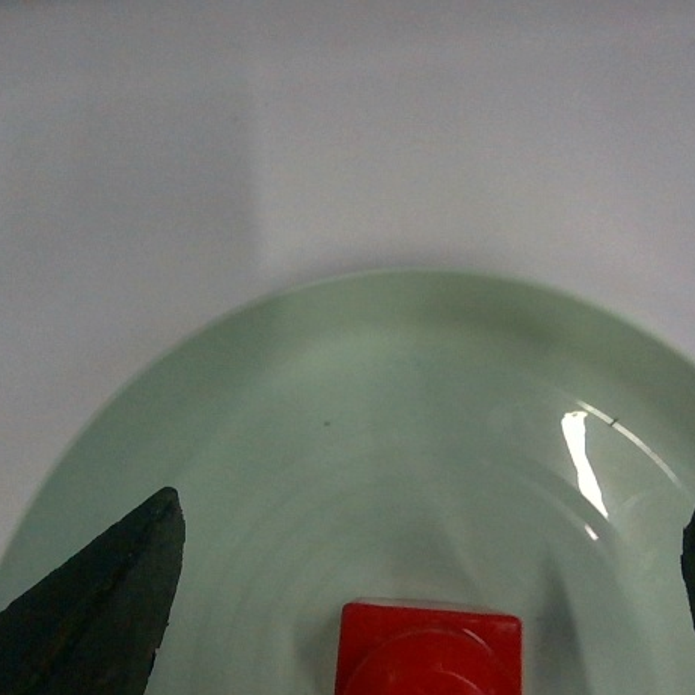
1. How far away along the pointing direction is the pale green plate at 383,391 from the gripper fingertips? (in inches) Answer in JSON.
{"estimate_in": 2.0}
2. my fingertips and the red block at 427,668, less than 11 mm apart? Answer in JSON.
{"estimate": false}
